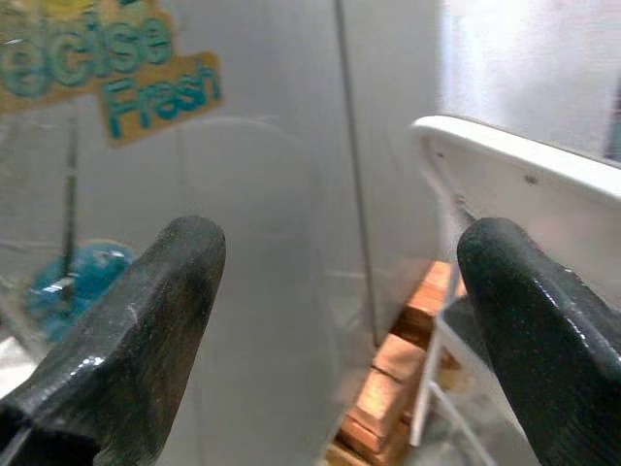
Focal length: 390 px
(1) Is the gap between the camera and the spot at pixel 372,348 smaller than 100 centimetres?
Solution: Yep
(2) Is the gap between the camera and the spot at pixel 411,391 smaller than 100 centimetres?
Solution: Yep
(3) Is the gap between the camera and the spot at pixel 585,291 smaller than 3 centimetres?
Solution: Nope
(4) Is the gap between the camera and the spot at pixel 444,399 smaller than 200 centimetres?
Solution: Yep
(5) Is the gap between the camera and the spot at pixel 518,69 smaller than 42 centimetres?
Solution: Nope
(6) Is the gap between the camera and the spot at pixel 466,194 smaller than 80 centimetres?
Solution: Yep
